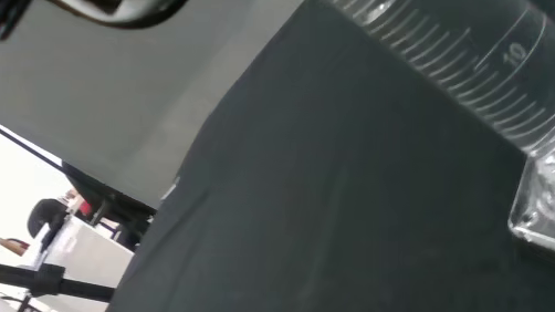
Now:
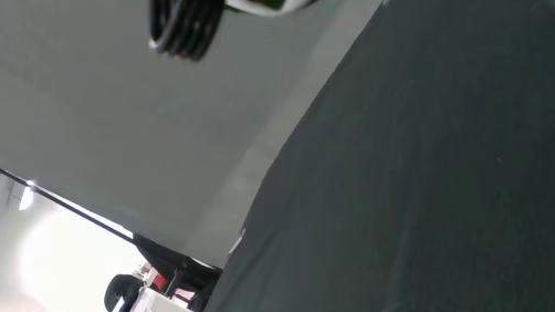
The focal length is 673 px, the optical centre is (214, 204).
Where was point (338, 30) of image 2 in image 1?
out of view
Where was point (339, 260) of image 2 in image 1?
[268, 235]
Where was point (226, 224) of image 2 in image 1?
[156, 160]
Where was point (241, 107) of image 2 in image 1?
[182, 47]
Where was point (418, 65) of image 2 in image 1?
[355, 59]
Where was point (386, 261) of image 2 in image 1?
[309, 247]
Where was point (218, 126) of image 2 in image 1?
[157, 63]
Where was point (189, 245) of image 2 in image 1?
[119, 179]
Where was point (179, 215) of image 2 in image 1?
[110, 147]
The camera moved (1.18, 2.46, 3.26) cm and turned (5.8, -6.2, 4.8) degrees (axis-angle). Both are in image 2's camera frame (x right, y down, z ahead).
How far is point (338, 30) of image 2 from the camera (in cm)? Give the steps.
Same point in image 1: out of view, so can't triangulate
Depth by eye ~ 171.1 cm
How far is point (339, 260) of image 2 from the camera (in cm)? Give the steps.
Same point in image 1: (268, 235)
Lens distortion: small
Corrected for the turn = (268, 235) rotated by (-5.8, 6.2, -4.8) degrees = (348, 297)
Shift in y = 297 - 260 = 37 px
Pixels from centre = 297 - 204 = 93 px
Depth = (focal length * move down - pixels from centre * move ahead) / shift = (673 * 2.46 - 93 * 3.26) / 37 = (1655.58 - 303.18) / 37 = 1352.4 / 37 = 36.6 cm
